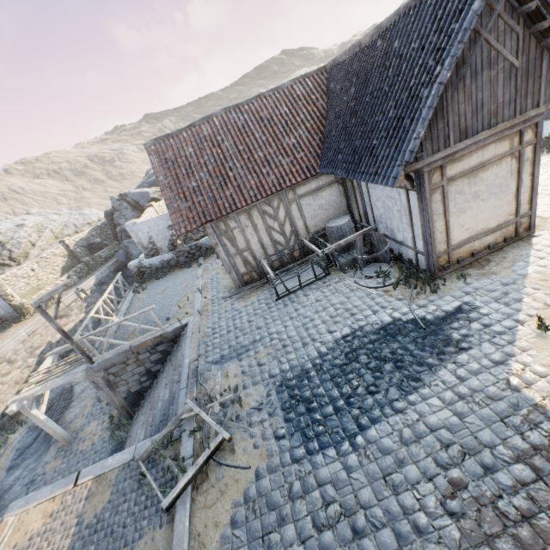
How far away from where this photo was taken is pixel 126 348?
10.3 meters

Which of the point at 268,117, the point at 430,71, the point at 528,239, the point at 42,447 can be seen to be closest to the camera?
the point at 430,71

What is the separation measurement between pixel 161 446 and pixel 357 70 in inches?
446

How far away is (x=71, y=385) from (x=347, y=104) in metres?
19.6

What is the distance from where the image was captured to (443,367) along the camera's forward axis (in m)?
5.23

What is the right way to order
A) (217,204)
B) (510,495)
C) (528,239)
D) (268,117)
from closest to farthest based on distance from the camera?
(510,495) → (528,239) → (217,204) → (268,117)

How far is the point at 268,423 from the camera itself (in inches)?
220

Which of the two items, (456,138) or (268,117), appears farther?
(268,117)

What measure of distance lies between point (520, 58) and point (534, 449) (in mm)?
7074

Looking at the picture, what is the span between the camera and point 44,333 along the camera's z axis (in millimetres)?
17531

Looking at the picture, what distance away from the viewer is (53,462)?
448 inches

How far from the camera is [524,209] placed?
23.2 ft

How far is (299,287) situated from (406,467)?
5.76 metres

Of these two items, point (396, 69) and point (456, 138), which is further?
point (396, 69)

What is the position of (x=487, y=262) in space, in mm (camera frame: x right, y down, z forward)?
(5517, -323, 7133)

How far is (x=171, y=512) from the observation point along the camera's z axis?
4.86m

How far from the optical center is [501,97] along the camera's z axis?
5.78 m

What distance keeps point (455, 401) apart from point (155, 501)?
5.69m

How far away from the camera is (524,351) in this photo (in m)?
4.93

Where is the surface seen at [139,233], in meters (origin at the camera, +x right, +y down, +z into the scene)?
(-7.71, -2.38, 15.67)

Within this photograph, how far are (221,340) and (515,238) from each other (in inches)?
342

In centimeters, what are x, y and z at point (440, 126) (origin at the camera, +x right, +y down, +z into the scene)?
(346, -310, 575)

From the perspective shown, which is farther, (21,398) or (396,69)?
(21,398)
